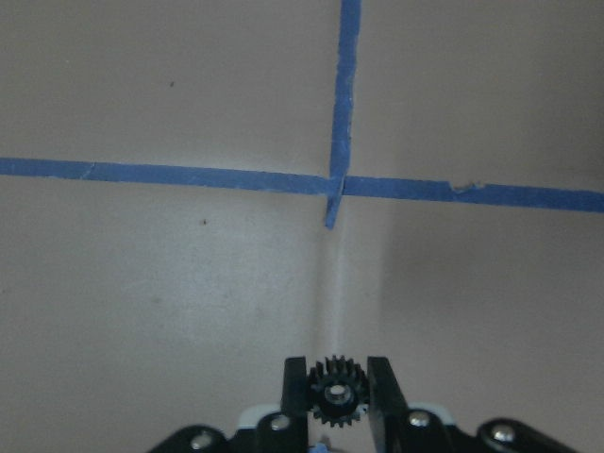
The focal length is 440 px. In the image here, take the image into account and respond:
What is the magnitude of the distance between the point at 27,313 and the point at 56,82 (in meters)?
0.134

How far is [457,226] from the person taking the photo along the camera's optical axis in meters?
0.216

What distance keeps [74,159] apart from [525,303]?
249 mm

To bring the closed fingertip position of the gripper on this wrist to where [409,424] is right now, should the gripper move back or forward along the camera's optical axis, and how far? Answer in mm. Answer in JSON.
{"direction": "back", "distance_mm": 49}

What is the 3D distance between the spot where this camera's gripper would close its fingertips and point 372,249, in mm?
81

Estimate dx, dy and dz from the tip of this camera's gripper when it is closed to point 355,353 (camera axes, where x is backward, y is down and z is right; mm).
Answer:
(-67, 8, 15)

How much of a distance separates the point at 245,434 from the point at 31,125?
222 millimetres

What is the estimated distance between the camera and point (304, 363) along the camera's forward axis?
0.496 feet

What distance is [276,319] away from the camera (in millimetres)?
232

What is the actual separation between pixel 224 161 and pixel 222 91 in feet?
0.121

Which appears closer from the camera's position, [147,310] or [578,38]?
[578,38]

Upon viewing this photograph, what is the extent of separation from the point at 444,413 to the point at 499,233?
94 mm

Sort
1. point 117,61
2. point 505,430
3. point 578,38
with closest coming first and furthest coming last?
1. point 505,430
2. point 578,38
3. point 117,61

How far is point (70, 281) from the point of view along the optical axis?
0.818 ft

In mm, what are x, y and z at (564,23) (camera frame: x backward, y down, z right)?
(-204, -95, 122)

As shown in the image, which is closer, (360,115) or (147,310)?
(360,115)

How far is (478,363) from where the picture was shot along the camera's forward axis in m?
0.218

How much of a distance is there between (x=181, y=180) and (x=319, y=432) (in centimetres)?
15.3

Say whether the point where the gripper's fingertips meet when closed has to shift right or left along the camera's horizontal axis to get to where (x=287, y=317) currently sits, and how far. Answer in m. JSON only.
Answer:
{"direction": "left", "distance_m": 0.021}

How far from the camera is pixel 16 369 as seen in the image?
25.8 cm

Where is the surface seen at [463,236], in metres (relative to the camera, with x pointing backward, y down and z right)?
(-0.216, 0.005, 0.079)

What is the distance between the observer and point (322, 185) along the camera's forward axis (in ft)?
0.737

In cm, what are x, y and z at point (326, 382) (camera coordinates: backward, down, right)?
(-15.6, 5.6, 0.8)

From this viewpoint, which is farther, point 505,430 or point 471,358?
point 471,358

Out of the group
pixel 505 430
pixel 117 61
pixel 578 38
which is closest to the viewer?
pixel 505 430

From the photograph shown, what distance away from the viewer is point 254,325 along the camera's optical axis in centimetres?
23.4

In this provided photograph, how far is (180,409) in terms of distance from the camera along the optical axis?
24.4 centimetres
